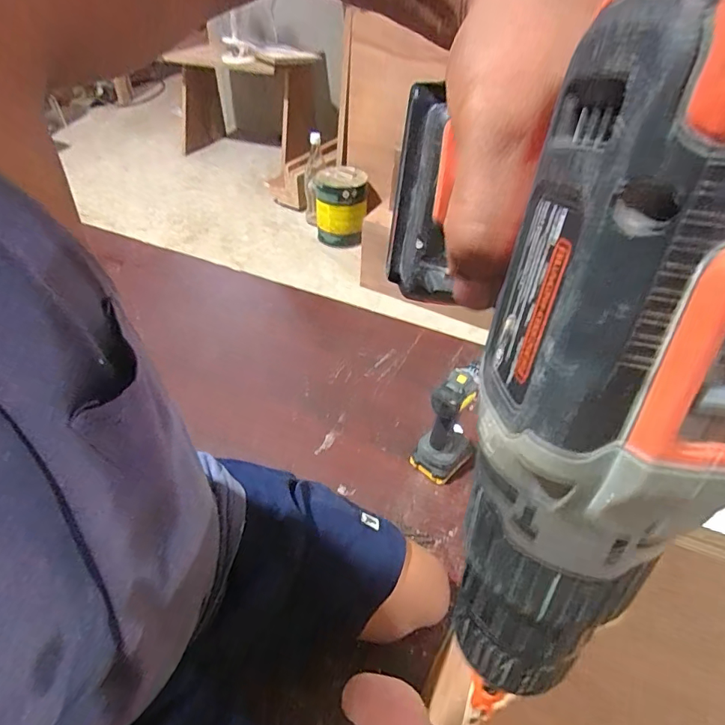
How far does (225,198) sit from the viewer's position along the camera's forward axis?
182.7cm

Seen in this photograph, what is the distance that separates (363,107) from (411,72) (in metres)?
0.214

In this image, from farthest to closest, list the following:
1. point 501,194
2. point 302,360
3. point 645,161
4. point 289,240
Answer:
point 289,240
point 302,360
point 501,194
point 645,161

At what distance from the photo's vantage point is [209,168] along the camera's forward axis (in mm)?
2016

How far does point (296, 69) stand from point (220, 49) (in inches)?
12.02

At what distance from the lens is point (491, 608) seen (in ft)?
0.436

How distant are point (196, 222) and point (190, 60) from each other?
0.791m

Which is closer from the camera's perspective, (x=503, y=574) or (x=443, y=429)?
(x=503, y=574)

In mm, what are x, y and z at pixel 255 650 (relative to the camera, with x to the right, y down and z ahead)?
(-107, 288, 468)

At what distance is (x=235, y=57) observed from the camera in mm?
1823

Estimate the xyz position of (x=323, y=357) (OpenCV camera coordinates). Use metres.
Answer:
(-0.094, -0.012, 1.116)

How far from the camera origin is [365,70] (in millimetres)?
1362

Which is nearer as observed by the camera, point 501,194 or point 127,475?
point 501,194

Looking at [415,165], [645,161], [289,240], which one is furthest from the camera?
[289,240]

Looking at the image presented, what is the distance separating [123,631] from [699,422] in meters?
0.316

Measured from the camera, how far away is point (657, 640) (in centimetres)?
21.5

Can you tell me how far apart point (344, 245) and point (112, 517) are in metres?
1.341

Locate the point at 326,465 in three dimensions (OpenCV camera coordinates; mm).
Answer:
(-69, 196, 892)

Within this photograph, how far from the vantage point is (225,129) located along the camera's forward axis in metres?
2.345

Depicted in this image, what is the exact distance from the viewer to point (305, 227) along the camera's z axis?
5.292 ft

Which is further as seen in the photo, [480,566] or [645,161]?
[480,566]

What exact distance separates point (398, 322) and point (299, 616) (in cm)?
84.9

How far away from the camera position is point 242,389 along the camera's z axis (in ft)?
3.315
